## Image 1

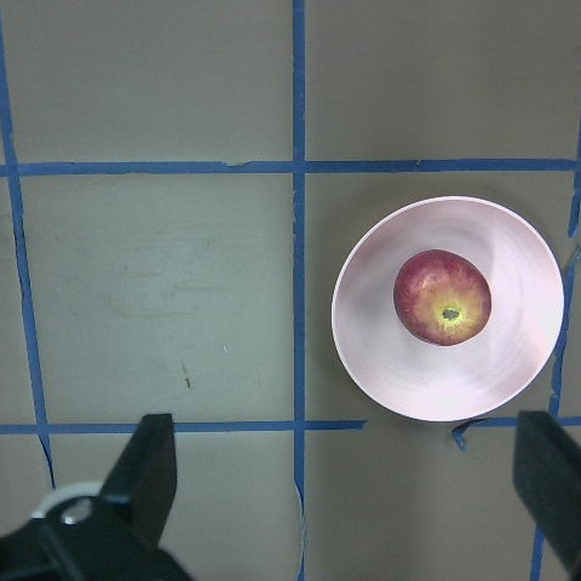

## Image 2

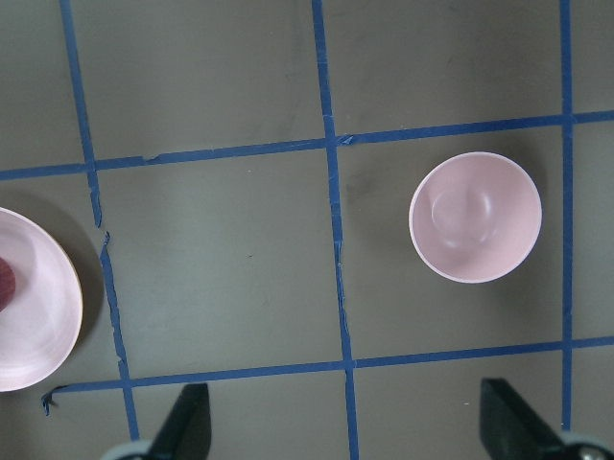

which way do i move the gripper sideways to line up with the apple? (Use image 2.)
left
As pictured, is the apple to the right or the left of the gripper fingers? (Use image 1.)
right
